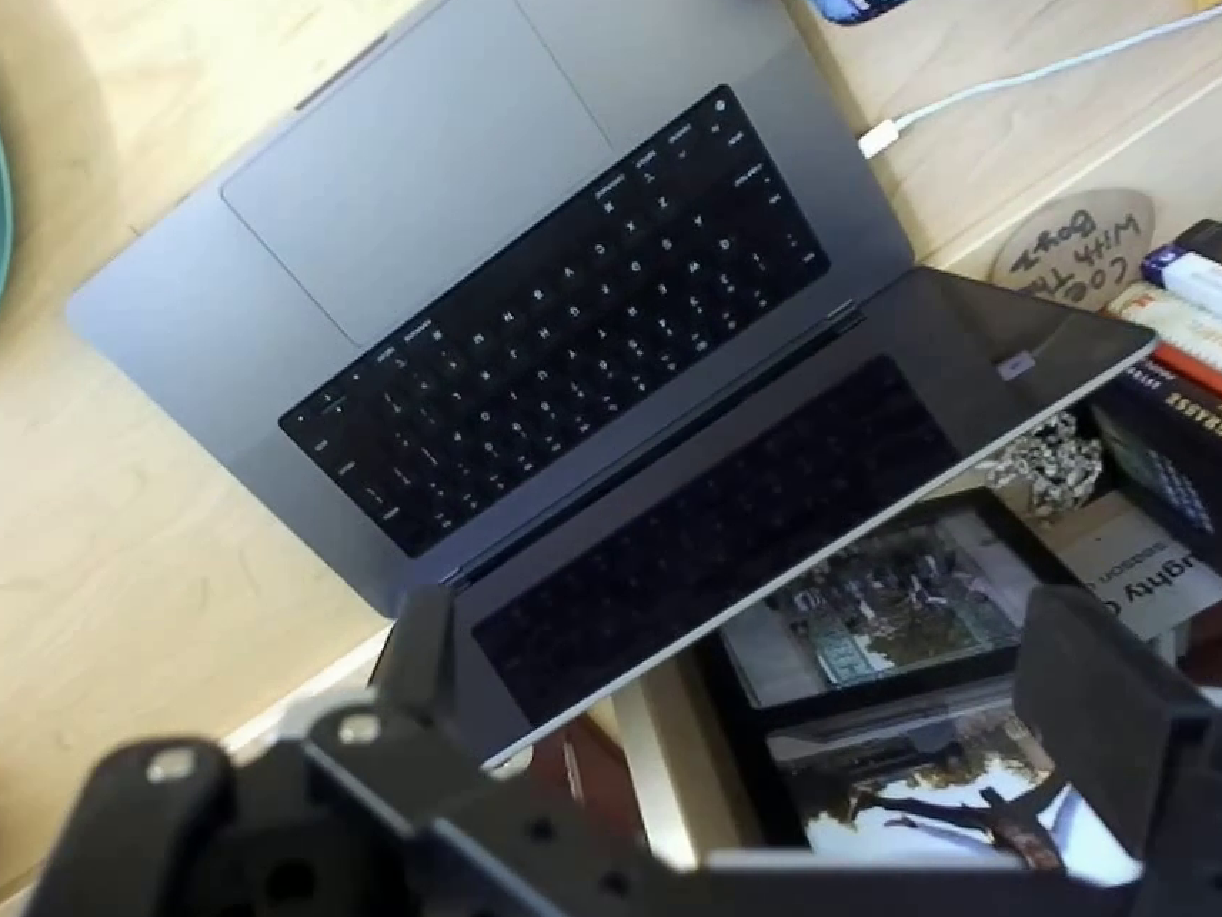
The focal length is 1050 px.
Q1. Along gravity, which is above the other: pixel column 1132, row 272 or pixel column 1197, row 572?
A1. Pixel column 1197, row 572 is higher.

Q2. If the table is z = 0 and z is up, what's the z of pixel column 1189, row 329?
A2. Its height is 7.3 cm.

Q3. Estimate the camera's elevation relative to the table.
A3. The camera is at 51.6 cm.

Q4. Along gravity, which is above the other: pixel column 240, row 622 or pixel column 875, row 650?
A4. It's pixel column 875, row 650.

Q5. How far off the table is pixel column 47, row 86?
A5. It's 0.0 cm up.

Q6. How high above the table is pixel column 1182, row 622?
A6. Its height is 12.1 cm.

